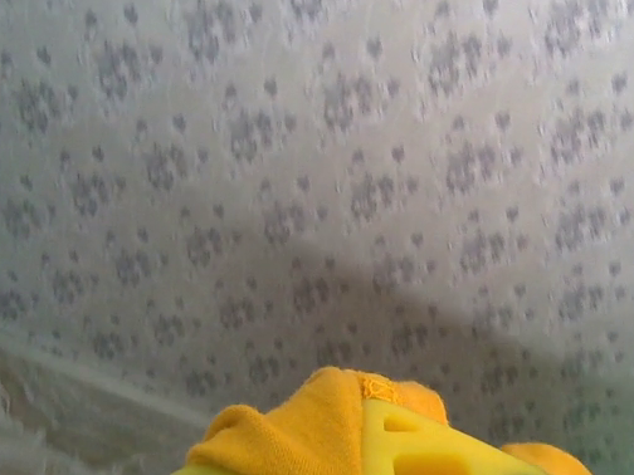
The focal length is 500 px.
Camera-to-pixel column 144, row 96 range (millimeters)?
416
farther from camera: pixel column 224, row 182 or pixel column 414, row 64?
pixel column 224, row 182
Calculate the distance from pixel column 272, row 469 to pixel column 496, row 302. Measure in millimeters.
453
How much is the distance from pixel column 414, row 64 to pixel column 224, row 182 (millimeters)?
193
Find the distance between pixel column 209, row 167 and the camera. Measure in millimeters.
443
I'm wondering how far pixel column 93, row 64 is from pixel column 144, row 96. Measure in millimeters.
44
